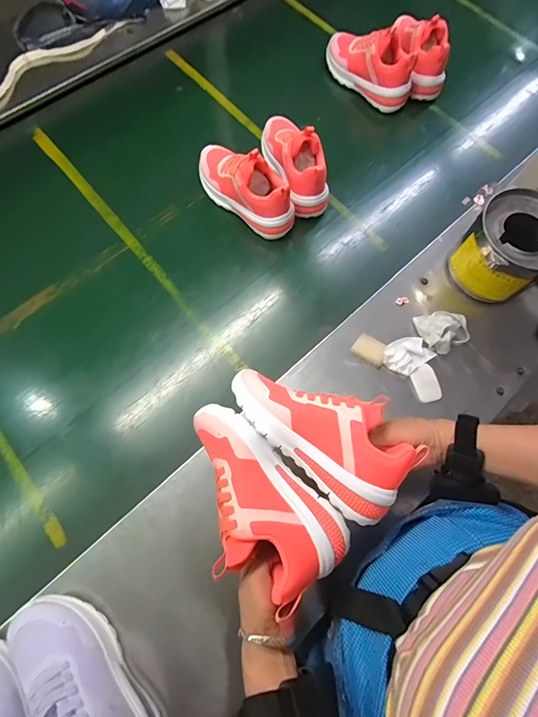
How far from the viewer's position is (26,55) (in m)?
0.75

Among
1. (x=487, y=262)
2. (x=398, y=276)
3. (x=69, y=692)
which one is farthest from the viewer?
(x=398, y=276)

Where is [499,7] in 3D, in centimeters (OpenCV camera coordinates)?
(76.0, -115.9, 119.4)

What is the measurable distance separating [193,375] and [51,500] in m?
0.26

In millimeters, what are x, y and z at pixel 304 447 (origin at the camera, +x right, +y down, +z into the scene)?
(39, 99, 400)

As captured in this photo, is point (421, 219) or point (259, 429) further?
point (421, 219)

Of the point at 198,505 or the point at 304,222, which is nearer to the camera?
the point at 198,505

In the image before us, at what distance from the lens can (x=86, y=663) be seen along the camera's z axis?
39.0 centimetres

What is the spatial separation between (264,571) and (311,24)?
1.14 metres

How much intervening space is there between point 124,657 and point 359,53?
1089mm

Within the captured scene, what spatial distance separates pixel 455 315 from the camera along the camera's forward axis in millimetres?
592

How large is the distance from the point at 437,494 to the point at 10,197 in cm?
105.1

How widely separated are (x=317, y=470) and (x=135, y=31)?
3.268ft

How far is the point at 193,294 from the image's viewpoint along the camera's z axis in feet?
2.07

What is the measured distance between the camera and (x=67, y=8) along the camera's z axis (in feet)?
2.58

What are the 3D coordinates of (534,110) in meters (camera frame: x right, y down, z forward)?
(0.555, -0.520, 0.757)

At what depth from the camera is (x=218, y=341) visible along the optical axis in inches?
23.51

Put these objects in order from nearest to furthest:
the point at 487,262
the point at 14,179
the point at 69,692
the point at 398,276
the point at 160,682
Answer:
the point at 69,692 < the point at 160,682 < the point at 487,262 < the point at 398,276 < the point at 14,179

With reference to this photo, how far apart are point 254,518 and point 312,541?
63 mm

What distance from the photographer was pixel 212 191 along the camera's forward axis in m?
0.67

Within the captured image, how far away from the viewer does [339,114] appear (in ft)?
2.73

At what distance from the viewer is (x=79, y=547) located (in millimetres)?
501

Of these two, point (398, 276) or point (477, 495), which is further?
point (398, 276)
